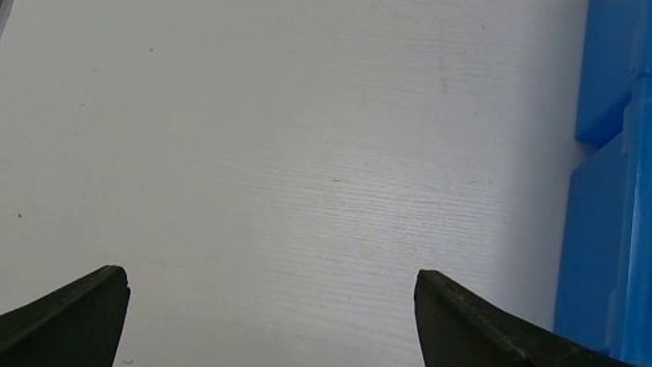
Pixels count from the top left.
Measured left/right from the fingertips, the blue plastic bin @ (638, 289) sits 6.7 inches to the right.
